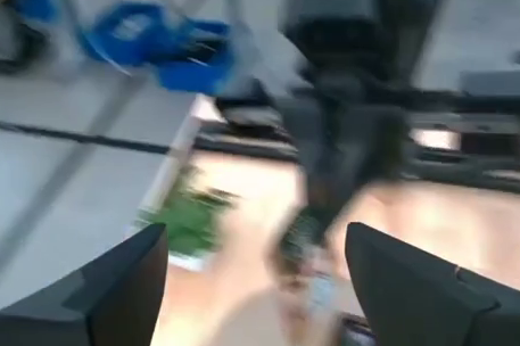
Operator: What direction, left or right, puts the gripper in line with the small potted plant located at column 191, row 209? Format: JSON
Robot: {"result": "left"}
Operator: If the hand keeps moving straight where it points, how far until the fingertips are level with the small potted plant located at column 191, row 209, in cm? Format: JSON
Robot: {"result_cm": 36.7}
